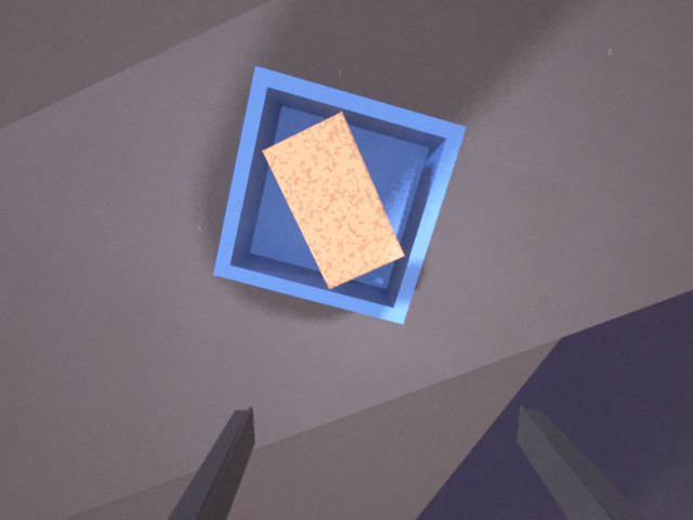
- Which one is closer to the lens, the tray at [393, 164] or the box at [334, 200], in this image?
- The box is nearer the lens.
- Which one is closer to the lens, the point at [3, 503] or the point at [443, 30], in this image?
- The point at [443, 30] is nearer the lens.
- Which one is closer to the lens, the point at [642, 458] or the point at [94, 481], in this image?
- The point at [94, 481] is nearer the lens.
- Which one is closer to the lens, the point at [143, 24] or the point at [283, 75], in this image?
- The point at [283, 75] is nearer the lens.
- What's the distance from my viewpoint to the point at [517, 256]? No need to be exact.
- It's 22 centimeters away.
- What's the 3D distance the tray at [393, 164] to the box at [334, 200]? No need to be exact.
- The distance is about 6 centimeters.
